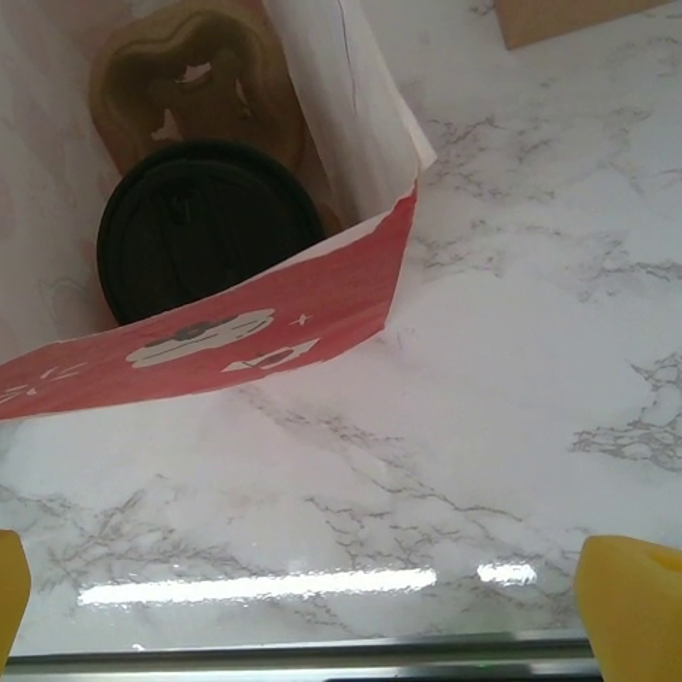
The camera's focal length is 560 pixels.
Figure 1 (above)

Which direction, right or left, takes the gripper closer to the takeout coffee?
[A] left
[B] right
A

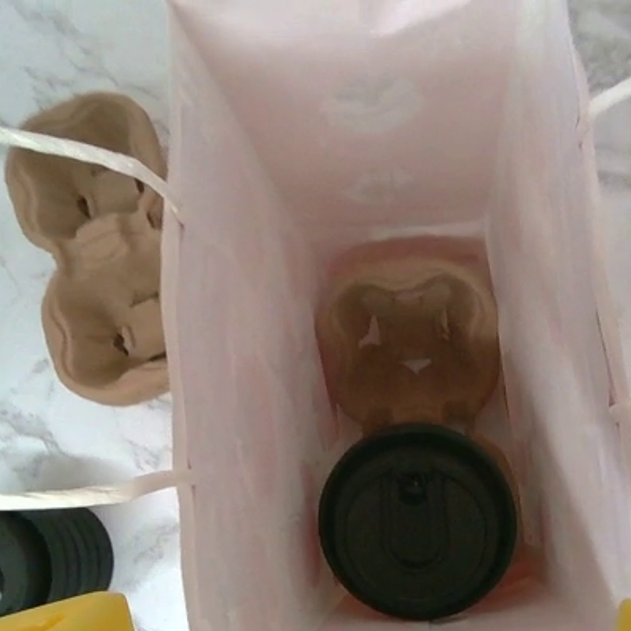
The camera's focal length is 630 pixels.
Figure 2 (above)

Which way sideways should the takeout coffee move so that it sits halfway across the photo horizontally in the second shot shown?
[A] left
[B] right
A

